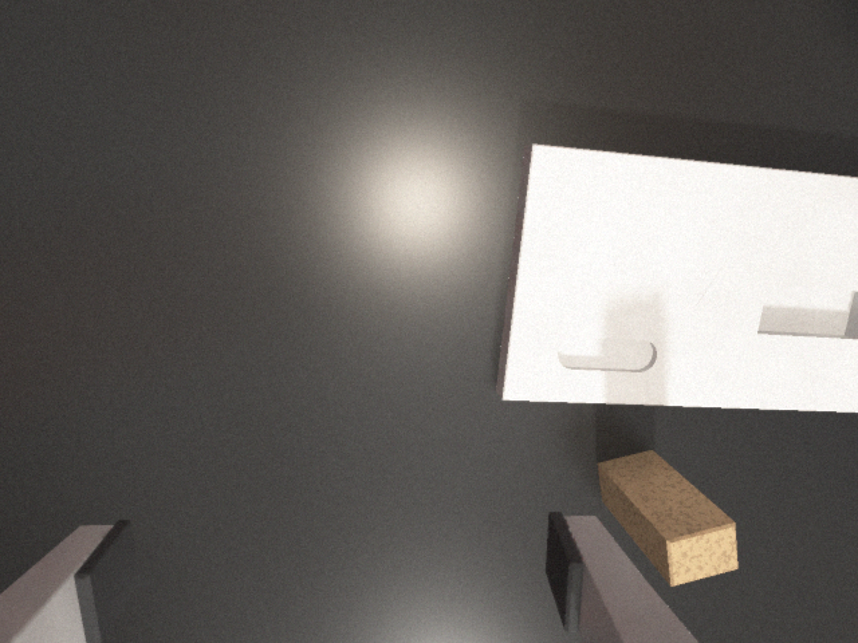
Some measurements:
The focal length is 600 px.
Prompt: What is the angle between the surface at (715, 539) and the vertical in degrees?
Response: 89

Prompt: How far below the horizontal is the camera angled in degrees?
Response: 75

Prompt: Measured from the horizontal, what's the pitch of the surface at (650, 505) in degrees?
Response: 90

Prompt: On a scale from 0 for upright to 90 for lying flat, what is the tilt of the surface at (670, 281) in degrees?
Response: 90

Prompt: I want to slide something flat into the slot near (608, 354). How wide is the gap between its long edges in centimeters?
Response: 1.2

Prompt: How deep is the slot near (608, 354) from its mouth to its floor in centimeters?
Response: 0.3

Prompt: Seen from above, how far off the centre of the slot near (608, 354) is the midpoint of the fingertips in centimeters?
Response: 9.2

